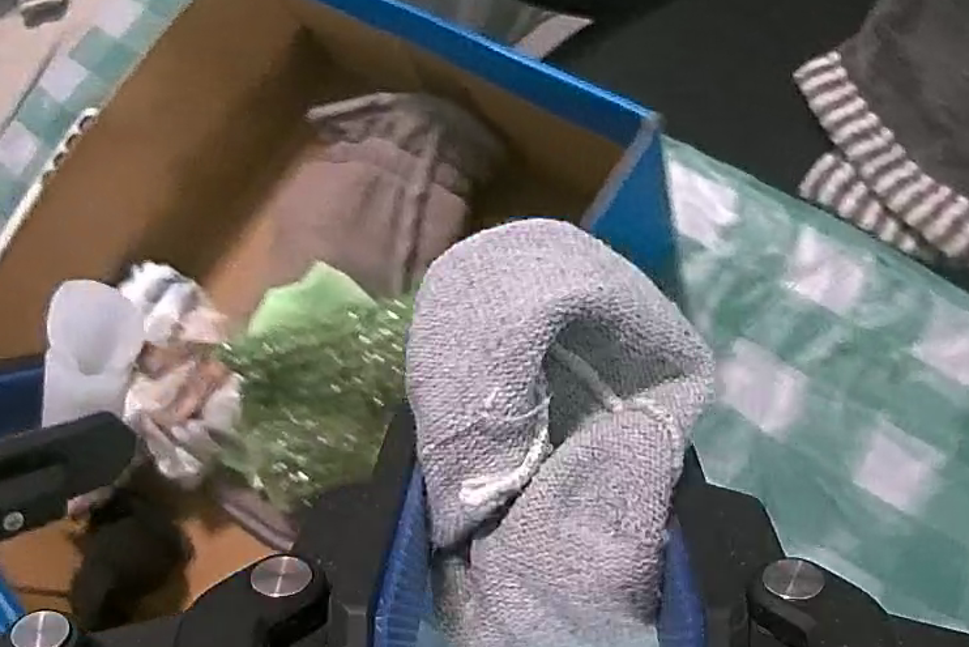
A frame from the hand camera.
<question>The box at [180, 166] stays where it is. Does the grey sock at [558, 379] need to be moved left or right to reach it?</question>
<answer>left</answer>
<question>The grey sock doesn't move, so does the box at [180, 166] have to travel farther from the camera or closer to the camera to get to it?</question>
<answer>closer</answer>
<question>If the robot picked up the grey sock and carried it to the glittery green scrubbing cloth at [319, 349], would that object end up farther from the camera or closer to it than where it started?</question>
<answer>farther</answer>
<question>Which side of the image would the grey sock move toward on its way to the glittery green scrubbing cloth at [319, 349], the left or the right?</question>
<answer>left</answer>
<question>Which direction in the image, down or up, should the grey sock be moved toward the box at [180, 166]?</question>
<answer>up</answer>
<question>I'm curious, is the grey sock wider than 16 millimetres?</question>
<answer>yes</answer>
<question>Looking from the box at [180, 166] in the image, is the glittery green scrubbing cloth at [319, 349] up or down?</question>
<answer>down</answer>
